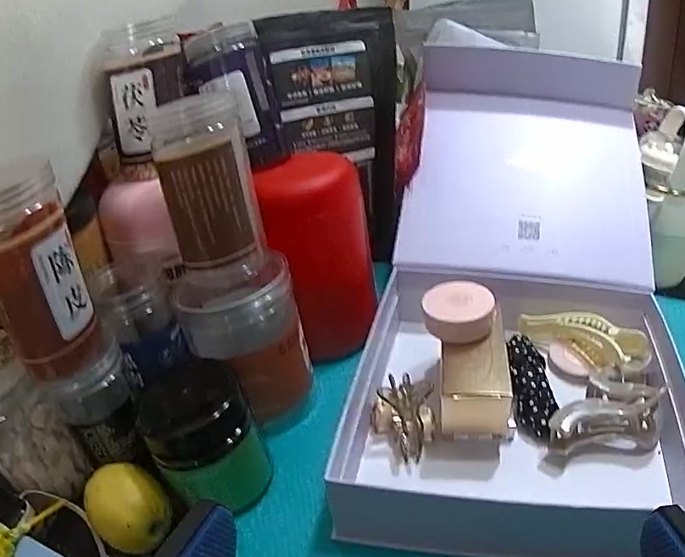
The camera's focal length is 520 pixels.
Q1. Of pixel (13, 343) and pixel (180, 16), is the latter farther from the camera? Return a boolean.
A1. true

Q2. Which one's nearer, pixel (394, 522) or pixel (297, 392)?
A2. pixel (394, 522)

Q3. How far is pixel (548, 510) from where the picture was taken?
A3. about 9.0 inches

Q4. I need to know: is pixel (280, 522) nearer the camera than pixel (157, 5) is? Return a boolean.
A4. true

